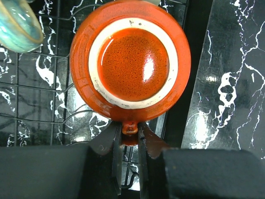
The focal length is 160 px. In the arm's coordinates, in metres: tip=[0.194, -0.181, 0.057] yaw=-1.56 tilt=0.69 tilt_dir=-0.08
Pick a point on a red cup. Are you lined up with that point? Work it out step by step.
Red cup: at (132, 62)
Spot straight below the gripper: (131, 121)
Error right in the picture ≈ -0.002 m
Error up in the picture ≈ 0.050 m
Picture right, in the arm's axes = (cos(yaw), sin(yaw)) = (cos(-1.56), sin(-1.56)) = (0.011, -1.000)
Picture up, in the arm's axes = (-sin(yaw), cos(yaw)) = (1.000, 0.011)
Move = error right * picture right + error up * picture up = -0.002 * (0.011, -1.000) + 0.050 * (1.000, 0.011) = (0.050, 0.003) m
Target = tip + move = (0.194, -0.181) + (0.050, 0.003) = (0.244, -0.178) m
Distance to move = sqrt(0.050^2 + 0.003^2) = 0.050 m
Lined up (within 0.02 m)? 0.050 >= 0.02, so no
